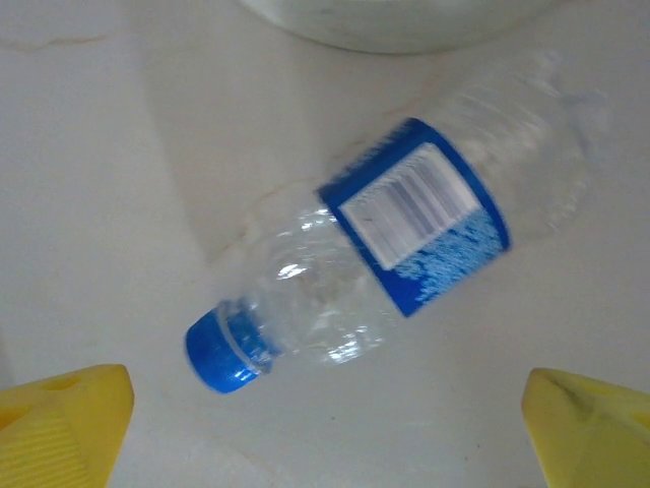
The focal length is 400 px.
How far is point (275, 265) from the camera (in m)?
0.168
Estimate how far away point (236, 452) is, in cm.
17.4
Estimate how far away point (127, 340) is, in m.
0.176
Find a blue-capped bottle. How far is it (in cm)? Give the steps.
Pixel: (474, 178)
Edge pixels: (355, 161), (436, 296)
Span in the image = √((436 − 355)² + (296 − 161)²) = 157 px
Physical span ≈ 4.8 cm
Depth = focal length × physical span / span in the image = 400 × 4.8 / 157 = 12.2 cm
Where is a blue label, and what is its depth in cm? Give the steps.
Pixel: (411, 205)
Edge pixels: (371, 149), (462, 277)
Span in the image = √((462 − 371)² + (277 − 149)²) = 157 px
Physical span ≈ 4.8 cm
Depth = focal length × physical span / span in the image = 400 × 4.8 / 157 = 12.2 cm
